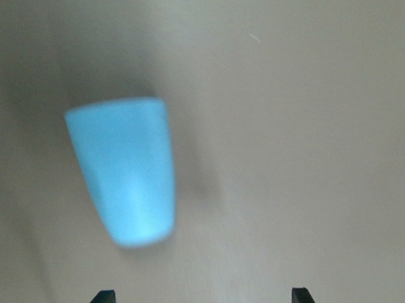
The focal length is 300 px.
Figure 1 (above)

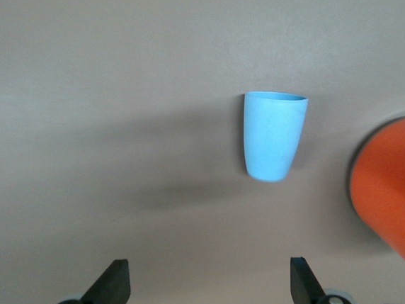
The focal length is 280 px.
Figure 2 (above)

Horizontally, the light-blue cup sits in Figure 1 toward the left.
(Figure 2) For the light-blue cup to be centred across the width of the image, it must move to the left.
